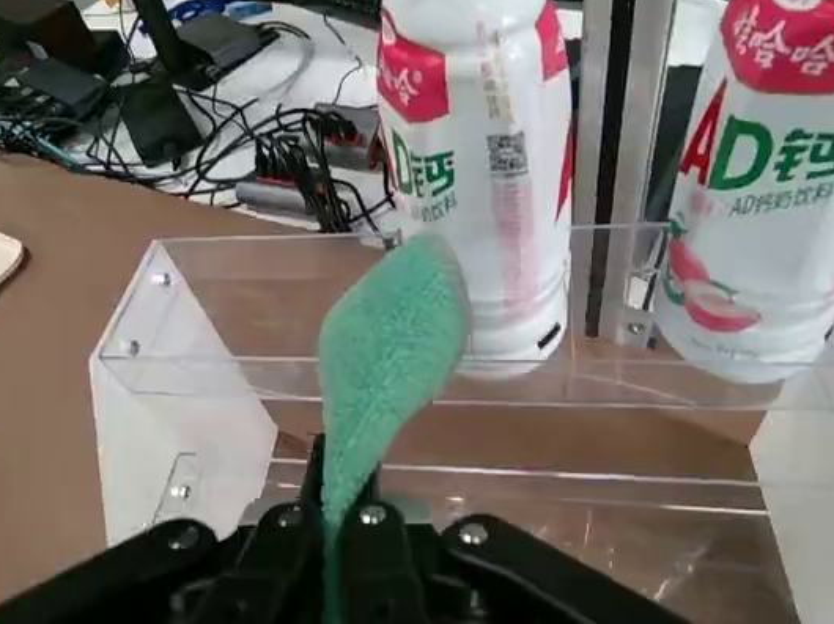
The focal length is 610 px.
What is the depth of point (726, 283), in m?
0.210
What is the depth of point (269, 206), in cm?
66.8
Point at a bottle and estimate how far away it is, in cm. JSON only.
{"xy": [474, 88], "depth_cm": 16.6}
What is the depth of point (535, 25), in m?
0.164
